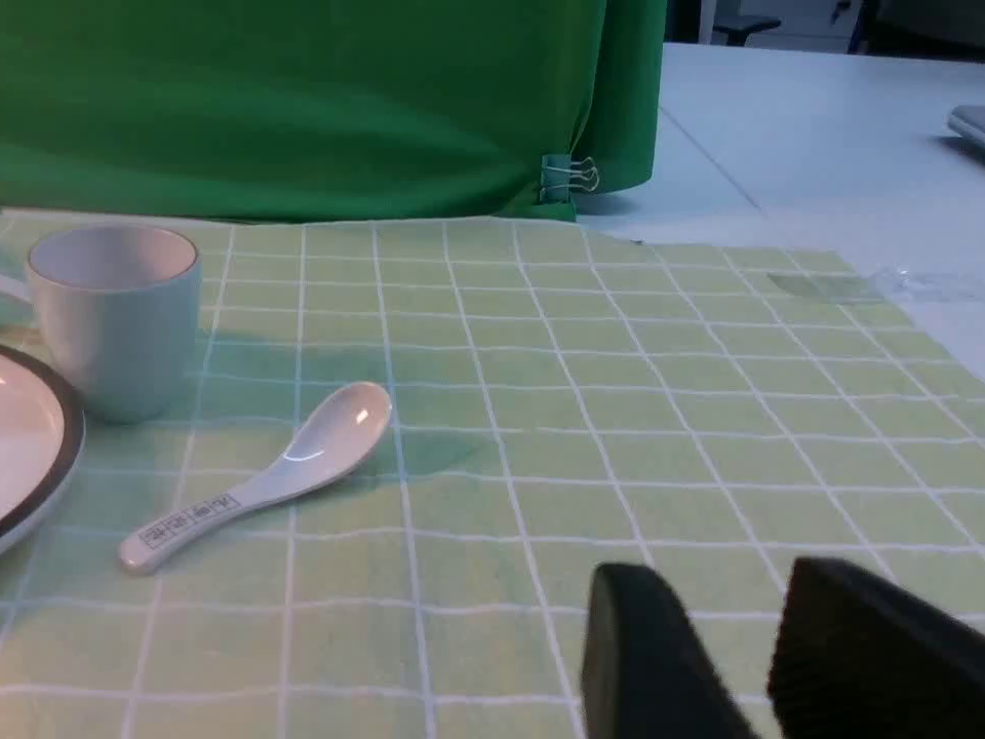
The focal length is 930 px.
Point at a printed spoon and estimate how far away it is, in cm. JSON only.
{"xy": [270, 476], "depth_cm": 39.8}
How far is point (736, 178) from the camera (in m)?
0.756
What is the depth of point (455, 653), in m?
0.328
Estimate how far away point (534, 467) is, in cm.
42.3
